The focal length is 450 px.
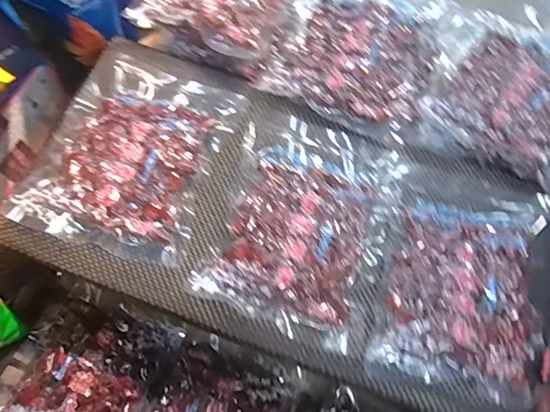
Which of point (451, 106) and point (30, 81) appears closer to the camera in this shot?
point (451, 106)

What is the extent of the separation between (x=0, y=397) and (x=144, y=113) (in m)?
0.41

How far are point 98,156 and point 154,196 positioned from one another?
0.263 feet

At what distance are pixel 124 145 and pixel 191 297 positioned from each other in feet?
0.63

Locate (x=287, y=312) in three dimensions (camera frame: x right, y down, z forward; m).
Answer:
(0.013, 0.112, 0.467)

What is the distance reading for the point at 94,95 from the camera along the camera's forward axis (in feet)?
1.85

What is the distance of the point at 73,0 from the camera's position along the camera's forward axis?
55.1 cm

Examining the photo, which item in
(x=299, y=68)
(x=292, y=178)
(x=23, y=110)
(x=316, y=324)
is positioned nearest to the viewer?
(x=316, y=324)

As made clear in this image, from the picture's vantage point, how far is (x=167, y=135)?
0.53 meters

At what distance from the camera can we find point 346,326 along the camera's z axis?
0.46 m

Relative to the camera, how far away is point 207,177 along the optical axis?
0.53 m

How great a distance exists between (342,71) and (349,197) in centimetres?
16.6

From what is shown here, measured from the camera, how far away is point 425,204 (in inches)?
20.66

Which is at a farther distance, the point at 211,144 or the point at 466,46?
the point at 466,46

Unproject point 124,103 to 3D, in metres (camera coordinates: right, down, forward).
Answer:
(-0.182, -0.123, 0.543)

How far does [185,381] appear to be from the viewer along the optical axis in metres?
0.55

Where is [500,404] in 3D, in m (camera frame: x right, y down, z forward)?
(0.229, 0.201, 0.450)

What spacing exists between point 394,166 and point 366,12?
211 mm

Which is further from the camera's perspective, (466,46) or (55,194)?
(466,46)

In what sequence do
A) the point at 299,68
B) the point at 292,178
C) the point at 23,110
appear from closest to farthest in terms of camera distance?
the point at 292,178
the point at 299,68
the point at 23,110

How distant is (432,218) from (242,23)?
12.92 inches

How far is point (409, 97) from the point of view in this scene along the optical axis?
1.822 feet

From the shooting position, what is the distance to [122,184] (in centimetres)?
49.3
